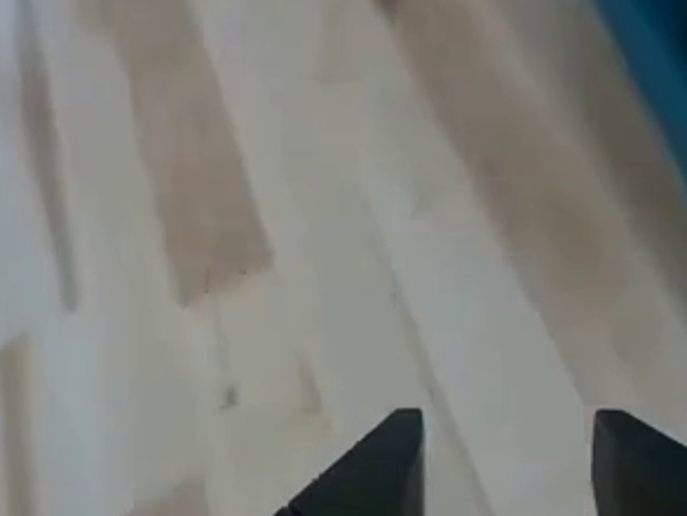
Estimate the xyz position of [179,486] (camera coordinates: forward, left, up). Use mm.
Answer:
(292, 61, -87)

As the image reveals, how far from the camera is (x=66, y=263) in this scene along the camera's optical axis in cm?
37.2

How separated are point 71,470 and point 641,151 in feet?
0.853

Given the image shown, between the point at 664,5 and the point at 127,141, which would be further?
the point at 127,141

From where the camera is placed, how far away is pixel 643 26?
269mm

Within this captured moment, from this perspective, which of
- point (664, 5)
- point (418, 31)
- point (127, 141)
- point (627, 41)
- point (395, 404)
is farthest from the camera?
point (127, 141)

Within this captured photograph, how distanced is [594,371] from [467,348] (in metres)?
0.047

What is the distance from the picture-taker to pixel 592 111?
1.009 feet

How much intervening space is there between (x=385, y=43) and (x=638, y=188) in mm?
146

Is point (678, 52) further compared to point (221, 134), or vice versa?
point (221, 134)

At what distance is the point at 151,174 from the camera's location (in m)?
0.380

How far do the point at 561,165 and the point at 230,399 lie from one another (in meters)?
0.161

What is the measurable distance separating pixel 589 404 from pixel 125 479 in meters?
0.180

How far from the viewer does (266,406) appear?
29.5cm

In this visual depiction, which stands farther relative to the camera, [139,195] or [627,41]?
[139,195]

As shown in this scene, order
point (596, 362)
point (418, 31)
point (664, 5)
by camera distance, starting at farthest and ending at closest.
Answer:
point (418, 31) > point (664, 5) > point (596, 362)

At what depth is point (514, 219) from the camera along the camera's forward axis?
0.296 metres

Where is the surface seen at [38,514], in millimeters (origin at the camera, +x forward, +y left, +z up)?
(309, 119, -102)

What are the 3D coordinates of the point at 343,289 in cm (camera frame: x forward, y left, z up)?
(30.9, -0.1, -1.3)

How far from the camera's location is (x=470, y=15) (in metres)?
0.358

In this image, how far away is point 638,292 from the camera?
0.263 m

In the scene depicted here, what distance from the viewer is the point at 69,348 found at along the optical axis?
1.135 ft

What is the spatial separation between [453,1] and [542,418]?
21.0cm
